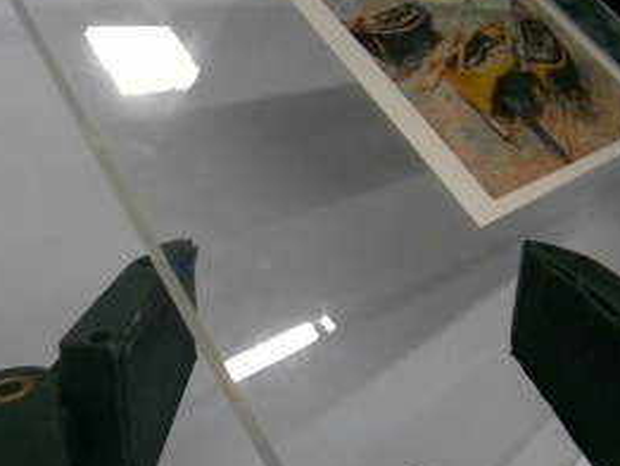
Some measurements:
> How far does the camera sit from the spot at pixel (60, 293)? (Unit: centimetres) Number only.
15.3
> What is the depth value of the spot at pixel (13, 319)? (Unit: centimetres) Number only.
14.3
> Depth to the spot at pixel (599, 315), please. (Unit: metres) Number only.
0.080
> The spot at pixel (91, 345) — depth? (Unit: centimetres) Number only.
6.6
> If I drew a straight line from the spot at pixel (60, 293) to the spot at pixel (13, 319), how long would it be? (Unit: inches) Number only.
0.6
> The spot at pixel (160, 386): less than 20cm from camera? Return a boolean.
true
